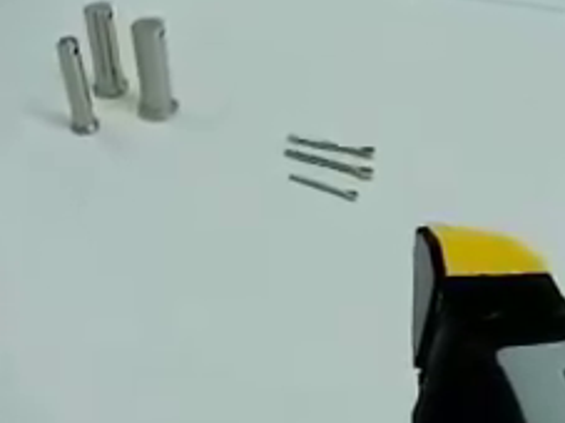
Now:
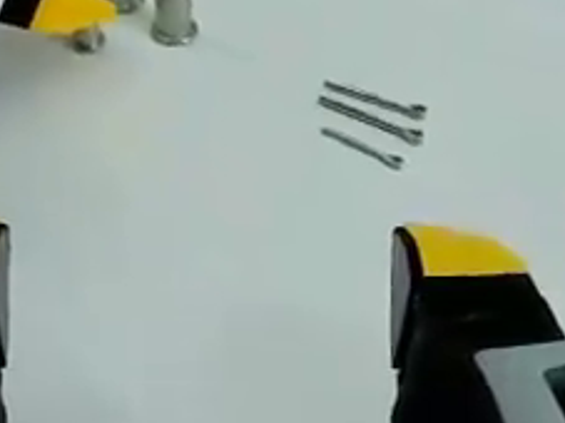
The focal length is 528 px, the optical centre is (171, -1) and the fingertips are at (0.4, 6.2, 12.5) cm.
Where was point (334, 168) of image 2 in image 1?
[302, 209]
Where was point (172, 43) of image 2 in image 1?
[157, 119]
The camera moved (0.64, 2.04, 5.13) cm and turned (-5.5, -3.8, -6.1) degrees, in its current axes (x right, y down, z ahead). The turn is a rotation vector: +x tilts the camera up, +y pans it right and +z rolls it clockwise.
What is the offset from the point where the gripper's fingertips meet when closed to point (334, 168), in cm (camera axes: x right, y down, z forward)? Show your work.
Match in image 1: (302, 209)
Lens distortion: large, but it has little effect on this depth
With the camera's turn undone = (302, 209) rotated by (5.5, 3.8, 6.1) degrees = (314, 170)
Parallax in x = 314 − 334 = -20 px
Pixels from centre = 314 − 171 = 143 px
Depth = (focal length × move right − pixels from centre × move ahead) / parallax = (528 × 0.64 − 143 × 5.13) / (-20) = (337.92 − 733.59) / (-20) = -395.67 / (-20) = 19.8 cm
Right of the camera ≈ 6.5 cm
Down from the camera ≈ 6.8 cm
From the fingertips = (right, down, depth) − fingertips = (6.5, 6.8, 19.8) − (0.4, 6.2, 12.5) = (6.1, 0.6, 7.3) cm
Is that point where the fingertips would close? no
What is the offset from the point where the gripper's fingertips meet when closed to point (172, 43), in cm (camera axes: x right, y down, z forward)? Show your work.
Match in image 1: (157, 119)
Lens distortion: too large to triangulate
Depth ≈ 28.5 cm
Right of the camera = (x − centre x) × depth / focal length = (172 − 171) × 28.5 / 528 = 0.1 cm
Down from the camera = (y − centre y) × depth / focal length = (43 − (-1)) × 28.5 / 528 = 2.4 cm
From the fingertips = (right, down, depth) − fingertips = (0.1, 2.4, 28.5) − (0.4, 6.2, 12.5) = (-0.3, -3.8, 16.0) cm
Is that point where the fingertips would close? no
